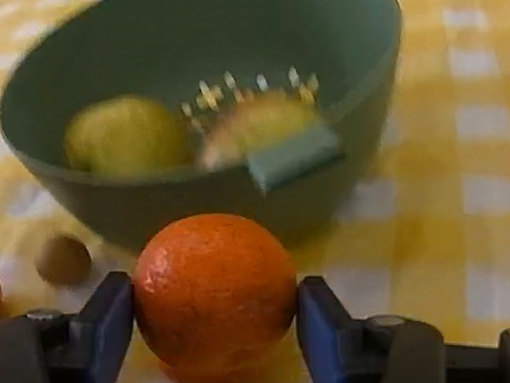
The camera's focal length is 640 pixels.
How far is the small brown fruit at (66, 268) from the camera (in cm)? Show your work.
Real span ≈ 2.5 cm
Opposite edges: (51, 237), (75, 285)
Span in the image = √((75 − 51)² + (285 − 237)²) = 54 px
Distance from the camera = focal length × real span ÷ span in the image = 640 × 2.5 ÷ 54 = 29.6 cm
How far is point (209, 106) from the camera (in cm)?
39.3
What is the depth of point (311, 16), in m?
0.350
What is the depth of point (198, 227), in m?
0.142
